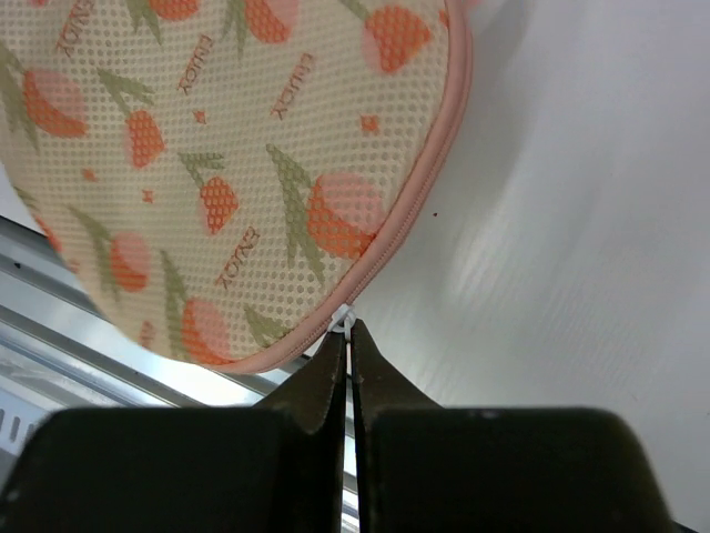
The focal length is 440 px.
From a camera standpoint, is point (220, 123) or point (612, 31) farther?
point (612, 31)

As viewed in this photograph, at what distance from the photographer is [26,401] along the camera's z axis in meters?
0.26

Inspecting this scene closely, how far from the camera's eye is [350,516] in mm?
85

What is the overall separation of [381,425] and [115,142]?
177 mm

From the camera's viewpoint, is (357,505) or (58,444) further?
(357,505)

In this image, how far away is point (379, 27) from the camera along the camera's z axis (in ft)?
0.44

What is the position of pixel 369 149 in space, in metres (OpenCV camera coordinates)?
(0.005, -0.036, 0.133)

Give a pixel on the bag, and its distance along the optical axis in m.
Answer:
[223,167], 0.156 m

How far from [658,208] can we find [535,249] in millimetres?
55

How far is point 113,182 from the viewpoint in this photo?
17.2cm

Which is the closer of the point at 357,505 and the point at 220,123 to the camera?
the point at 357,505

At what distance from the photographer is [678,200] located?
18.8 centimetres

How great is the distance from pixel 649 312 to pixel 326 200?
0.16m

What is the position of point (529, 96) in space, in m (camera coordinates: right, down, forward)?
(0.079, -0.076, 0.191)

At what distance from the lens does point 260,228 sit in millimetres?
144

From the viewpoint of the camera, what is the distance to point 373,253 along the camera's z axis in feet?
0.42

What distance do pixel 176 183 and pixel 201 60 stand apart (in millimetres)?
47

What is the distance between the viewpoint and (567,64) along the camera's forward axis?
187mm
